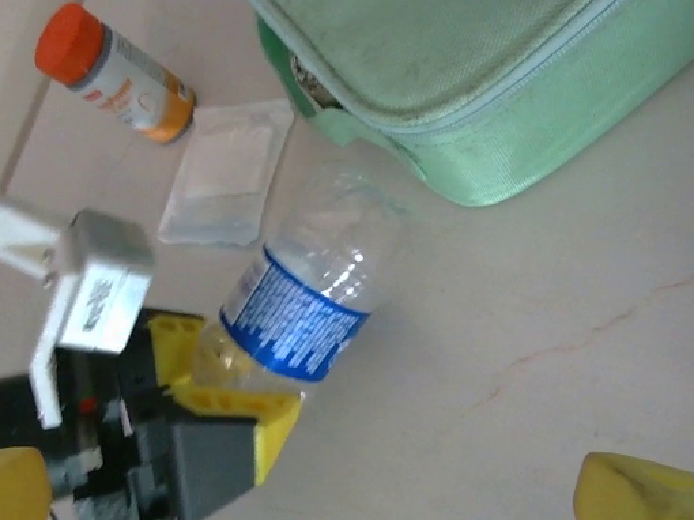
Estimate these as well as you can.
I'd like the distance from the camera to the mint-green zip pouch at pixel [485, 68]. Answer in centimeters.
Around 18.9 cm
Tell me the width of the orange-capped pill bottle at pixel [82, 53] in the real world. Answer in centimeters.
Around 4.9 cm
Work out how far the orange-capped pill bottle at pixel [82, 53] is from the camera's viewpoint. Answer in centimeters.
Around 34.8 cm
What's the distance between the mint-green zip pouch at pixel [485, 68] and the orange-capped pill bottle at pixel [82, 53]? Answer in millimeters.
Around 274 mm
